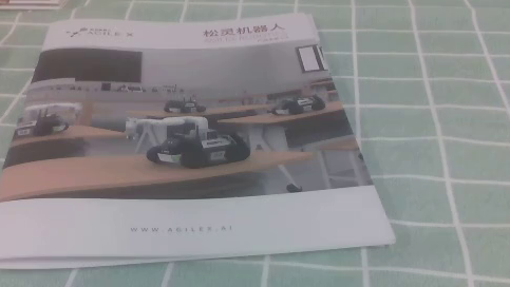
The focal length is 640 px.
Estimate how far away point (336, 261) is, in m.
0.312
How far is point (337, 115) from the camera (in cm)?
40.7
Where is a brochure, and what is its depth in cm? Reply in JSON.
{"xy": [191, 140], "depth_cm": 39.4}
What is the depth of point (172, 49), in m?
0.493
